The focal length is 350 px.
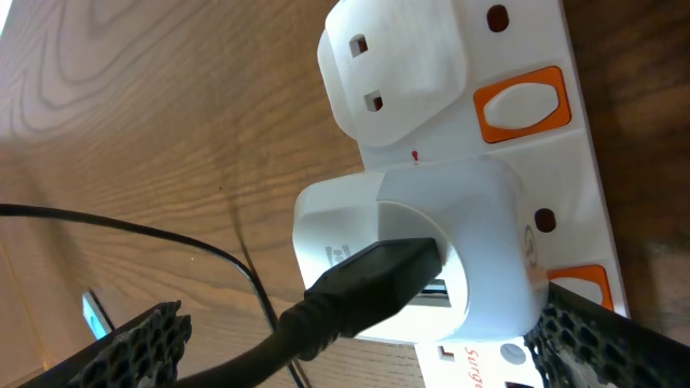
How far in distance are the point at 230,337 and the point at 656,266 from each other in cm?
26.1

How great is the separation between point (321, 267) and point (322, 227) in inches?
0.51

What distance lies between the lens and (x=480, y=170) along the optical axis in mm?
80

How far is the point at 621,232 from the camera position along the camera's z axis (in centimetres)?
10.5

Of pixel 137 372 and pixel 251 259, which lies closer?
pixel 137 372

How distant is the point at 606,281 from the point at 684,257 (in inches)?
1.01

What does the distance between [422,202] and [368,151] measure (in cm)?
4.6

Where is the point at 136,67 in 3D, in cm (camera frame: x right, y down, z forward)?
(-15.1, -9.2, 25.5)

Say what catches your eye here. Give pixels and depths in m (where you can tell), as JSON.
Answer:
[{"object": "adapter", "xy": [432, 216], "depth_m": 0.077}, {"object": "orange switch", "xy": [581, 286]}]

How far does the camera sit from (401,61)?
0.105 m

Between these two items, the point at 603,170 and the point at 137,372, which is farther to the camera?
the point at 603,170

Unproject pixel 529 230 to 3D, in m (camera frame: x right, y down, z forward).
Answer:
(0.043, 0.009, 0.080)

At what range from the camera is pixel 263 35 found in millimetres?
172

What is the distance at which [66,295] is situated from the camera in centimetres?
57.9

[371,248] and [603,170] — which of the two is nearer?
[371,248]

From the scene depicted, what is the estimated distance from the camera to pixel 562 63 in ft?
0.293

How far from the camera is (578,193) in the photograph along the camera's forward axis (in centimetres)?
9.2

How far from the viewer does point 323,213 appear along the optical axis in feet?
0.322
